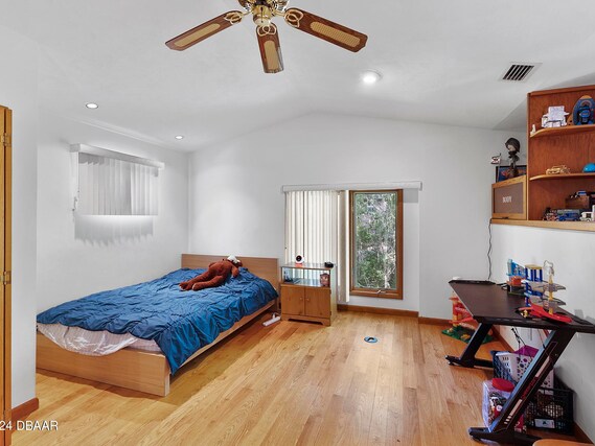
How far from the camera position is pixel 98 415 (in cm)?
218

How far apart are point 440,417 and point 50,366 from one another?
3224 millimetres

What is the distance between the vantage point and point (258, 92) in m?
3.43

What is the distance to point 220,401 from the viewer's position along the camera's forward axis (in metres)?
2.32

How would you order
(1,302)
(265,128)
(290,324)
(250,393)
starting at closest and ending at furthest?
1. (1,302)
2. (250,393)
3. (290,324)
4. (265,128)

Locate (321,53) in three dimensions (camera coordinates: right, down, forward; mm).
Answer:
(200, -1380, 2506)

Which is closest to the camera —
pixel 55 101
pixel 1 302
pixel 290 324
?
pixel 1 302

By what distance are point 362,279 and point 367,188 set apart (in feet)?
4.28

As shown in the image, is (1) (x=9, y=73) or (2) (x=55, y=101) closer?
(1) (x=9, y=73)

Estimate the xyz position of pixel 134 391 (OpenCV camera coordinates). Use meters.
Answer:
(-1.28, 1.33, 2.49)

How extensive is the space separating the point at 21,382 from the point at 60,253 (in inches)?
58.9

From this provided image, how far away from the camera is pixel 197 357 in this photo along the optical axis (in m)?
3.05

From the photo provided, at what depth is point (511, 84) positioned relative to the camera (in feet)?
8.23

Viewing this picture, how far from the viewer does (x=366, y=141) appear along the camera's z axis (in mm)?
4147

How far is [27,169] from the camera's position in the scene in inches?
86.9

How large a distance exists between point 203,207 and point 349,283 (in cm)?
263

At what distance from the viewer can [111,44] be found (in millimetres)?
2306

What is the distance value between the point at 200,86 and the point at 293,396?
2922 millimetres

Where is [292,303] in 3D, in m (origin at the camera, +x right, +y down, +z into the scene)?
(-0.06, 1.06, 4.08)

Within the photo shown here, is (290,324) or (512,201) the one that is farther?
(290,324)

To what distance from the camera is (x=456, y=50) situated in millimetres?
2110

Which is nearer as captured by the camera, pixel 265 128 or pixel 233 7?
pixel 233 7

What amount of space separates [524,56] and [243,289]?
3.45 meters
